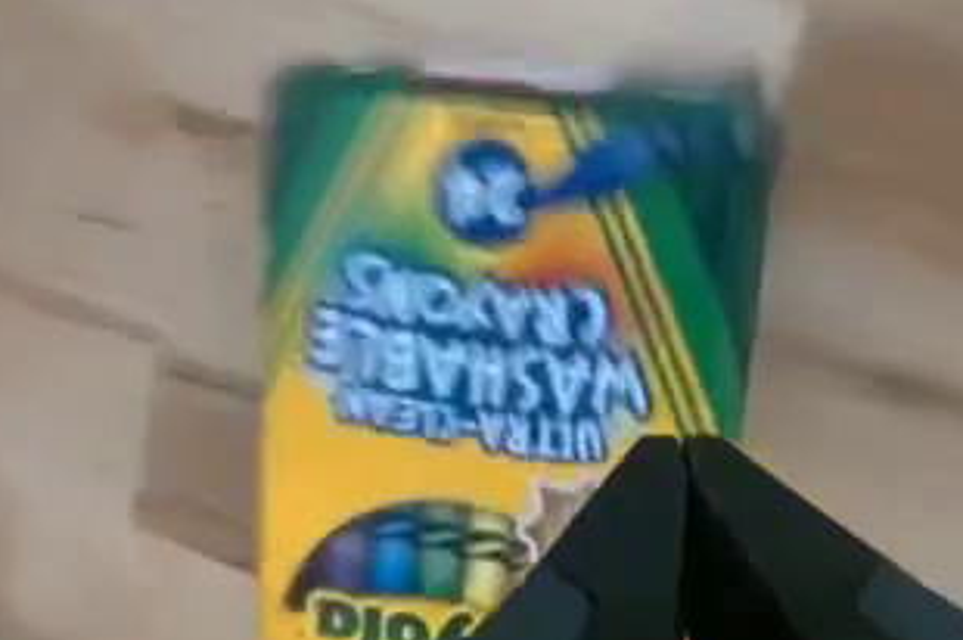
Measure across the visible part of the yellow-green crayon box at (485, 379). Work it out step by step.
True span: about 7.6 cm
Endpoints: (269, 371), (744, 390)
Span in the image = sqrt((744 - 269)^2 + (390 - 371)^2) = 475 px
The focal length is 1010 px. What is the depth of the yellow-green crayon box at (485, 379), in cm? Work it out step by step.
Distance from the camera = focal length * true span / span in the image = 1010 * 7.6 / 475 = 16.2 cm
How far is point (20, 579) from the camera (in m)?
0.209
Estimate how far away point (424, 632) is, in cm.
16.1
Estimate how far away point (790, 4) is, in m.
0.147
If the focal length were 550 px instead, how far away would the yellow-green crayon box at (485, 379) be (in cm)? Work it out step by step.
Distance from the camera = focal length * true span / span in the image = 550 * 7.6 / 475 = 8.8 cm
